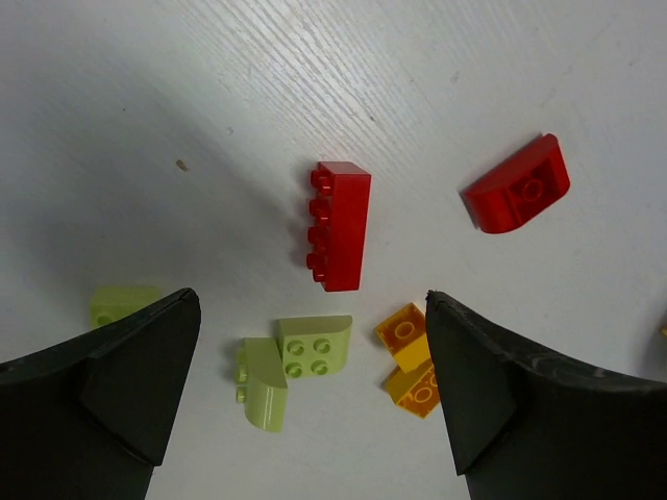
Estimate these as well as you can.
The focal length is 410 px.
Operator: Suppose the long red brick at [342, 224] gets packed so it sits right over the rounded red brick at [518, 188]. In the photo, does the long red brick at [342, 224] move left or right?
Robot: right
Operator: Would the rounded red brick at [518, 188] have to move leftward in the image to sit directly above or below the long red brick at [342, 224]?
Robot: yes
